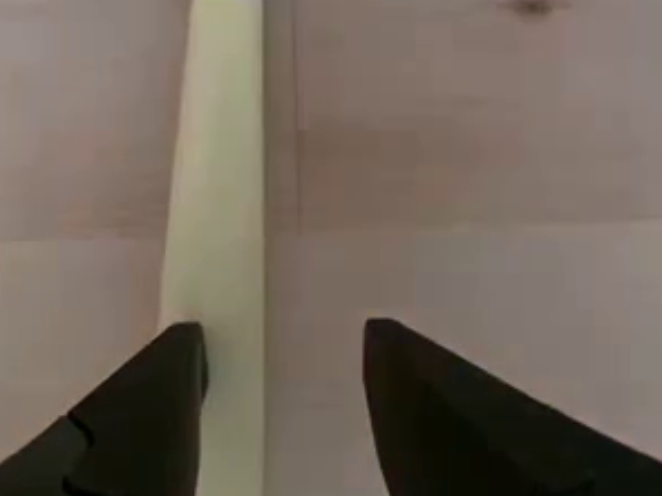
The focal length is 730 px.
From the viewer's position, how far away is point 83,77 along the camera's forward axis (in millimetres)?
107

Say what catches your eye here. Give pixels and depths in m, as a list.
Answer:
- yellow-handled knife (220, 141): 0.103 m

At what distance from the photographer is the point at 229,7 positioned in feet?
0.330

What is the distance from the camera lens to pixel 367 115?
0.113 m

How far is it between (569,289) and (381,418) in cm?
4.1

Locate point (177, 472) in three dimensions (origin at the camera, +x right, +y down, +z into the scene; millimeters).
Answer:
(-18, 26, 82)

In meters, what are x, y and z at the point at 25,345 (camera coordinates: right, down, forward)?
(-0.052, 0.017, 0.117)

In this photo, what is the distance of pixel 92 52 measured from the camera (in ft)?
0.350

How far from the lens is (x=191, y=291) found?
106mm

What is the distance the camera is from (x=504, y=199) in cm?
11.7

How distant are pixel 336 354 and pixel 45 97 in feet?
0.205

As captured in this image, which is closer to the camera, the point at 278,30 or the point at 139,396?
the point at 139,396

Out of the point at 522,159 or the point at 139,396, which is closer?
the point at 139,396

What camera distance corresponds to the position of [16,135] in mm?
109

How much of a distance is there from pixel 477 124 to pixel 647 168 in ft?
0.088

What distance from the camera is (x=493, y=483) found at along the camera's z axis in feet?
0.234

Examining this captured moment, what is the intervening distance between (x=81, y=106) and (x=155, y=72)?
0.043 ft
